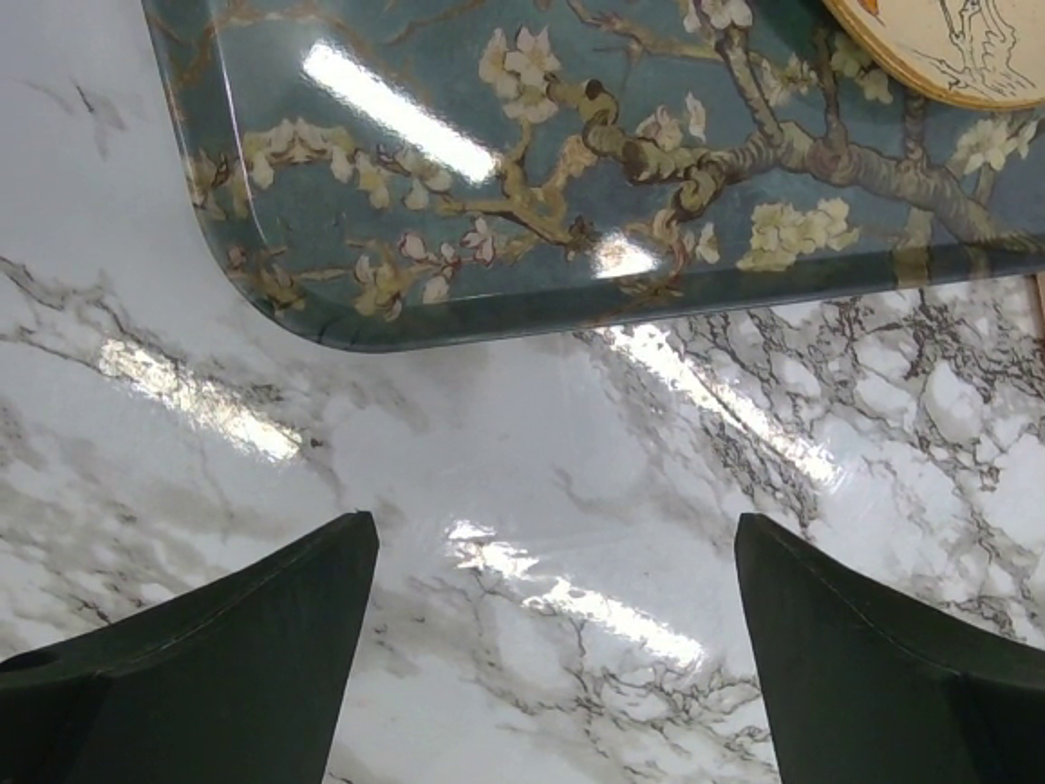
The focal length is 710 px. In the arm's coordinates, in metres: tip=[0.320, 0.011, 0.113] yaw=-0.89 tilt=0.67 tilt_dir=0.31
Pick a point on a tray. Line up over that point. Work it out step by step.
Tray: pixel (420, 172)
Spot straight below the gripper: (485, 427)
Offset right in the picture ≈ -0.018 m
Offset up in the picture ≈ 0.081 m
Picture right, in the arm's axes = (cos(yaw), sin(yaw)) = (cos(-0.89), sin(-0.89)) = (0.629, -0.777)
Picture up, in the arm's axes = (-sin(yaw), cos(yaw)) = (0.777, 0.629)
Move = offset right · picture right + offset up · picture up = -0.018 · (0.629, -0.777) + 0.081 · (0.777, 0.629) = (0.052, 0.065) m
Goal = tip + move = (0.320, 0.011) + (0.052, 0.065) = (0.372, 0.076) m
Length of the move = √(0.052² + 0.065²) = 0.083 m
Lined up before moving (within 0.02 m)? 0.083 ≥ 0.02, so no
